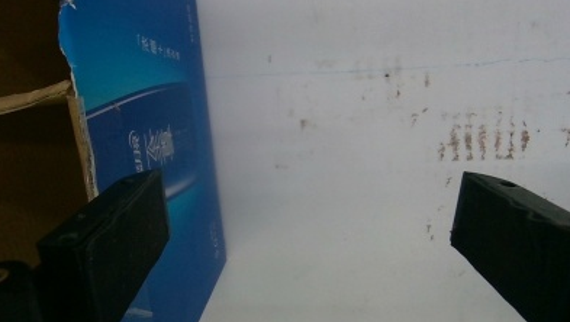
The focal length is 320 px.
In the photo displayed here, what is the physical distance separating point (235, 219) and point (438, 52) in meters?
0.217

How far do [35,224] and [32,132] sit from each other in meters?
0.057

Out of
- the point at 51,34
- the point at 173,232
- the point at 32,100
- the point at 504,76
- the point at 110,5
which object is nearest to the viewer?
the point at 32,100

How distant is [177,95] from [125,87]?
0.061m

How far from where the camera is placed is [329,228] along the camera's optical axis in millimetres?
283

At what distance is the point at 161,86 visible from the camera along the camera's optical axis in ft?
0.549

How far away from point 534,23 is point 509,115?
0.069 meters

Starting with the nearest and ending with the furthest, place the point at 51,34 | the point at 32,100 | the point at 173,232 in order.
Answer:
the point at 32,100 < the point at 173,232 < the point at 51,34

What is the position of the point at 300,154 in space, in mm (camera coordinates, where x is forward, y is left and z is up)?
(268, -13, 5)

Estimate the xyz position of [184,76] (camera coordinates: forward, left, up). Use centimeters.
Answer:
(20.7, 6.6, 5.6)

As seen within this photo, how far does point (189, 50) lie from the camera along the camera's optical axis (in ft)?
0.711

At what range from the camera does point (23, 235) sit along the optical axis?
18.1cm

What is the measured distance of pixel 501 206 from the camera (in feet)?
0.244

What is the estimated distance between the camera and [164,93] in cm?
17.1

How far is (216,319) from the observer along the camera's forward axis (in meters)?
0.309

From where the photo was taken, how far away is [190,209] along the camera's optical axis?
20.4 cm

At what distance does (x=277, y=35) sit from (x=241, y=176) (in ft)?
0.392

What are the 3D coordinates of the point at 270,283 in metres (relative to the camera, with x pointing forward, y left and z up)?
(0.297, 0.014, -0.116)

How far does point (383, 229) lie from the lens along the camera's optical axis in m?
0.282

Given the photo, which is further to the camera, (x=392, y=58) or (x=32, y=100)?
(x=392, y=58)

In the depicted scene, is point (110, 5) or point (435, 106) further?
point (435, 106)

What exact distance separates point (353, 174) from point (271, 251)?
10.2cm

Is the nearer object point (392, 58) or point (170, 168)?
point (170, 168)
